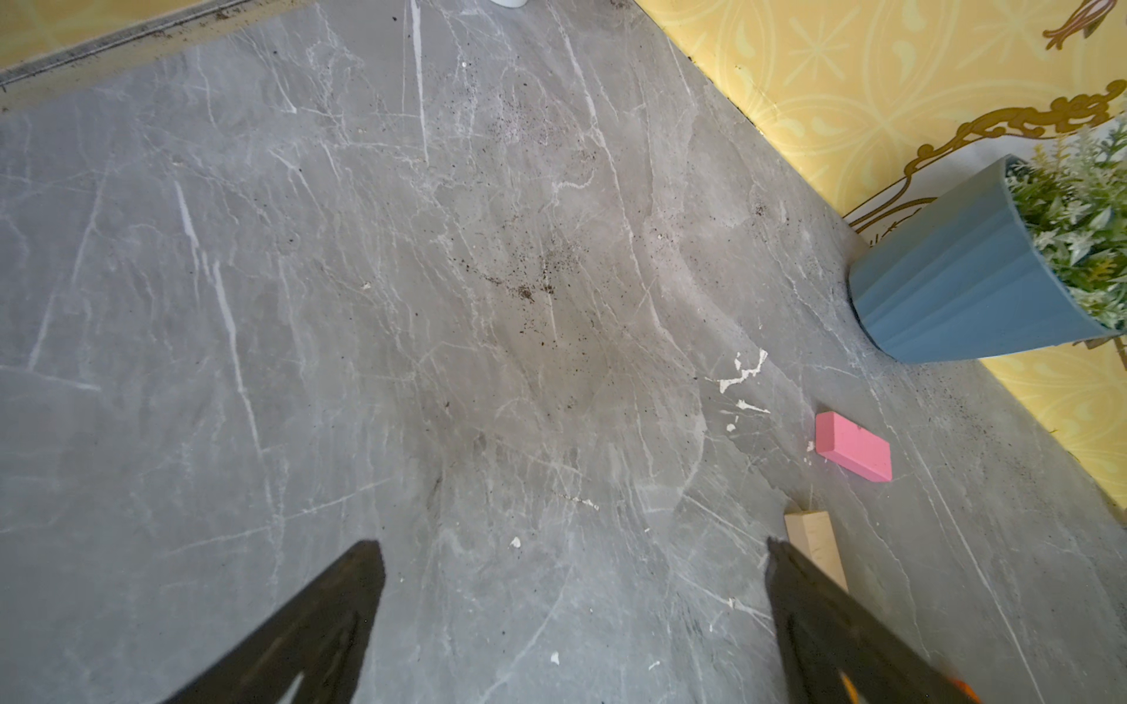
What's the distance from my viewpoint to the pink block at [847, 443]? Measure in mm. It's about 282 mm away.
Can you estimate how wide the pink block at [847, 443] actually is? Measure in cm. I'd put it at 3.3 cm.
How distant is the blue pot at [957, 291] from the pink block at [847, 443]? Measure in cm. It's about 13.3 cm.
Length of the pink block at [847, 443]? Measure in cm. That's around 6.4 cm.
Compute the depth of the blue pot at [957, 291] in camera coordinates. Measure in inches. About 11.3 in.
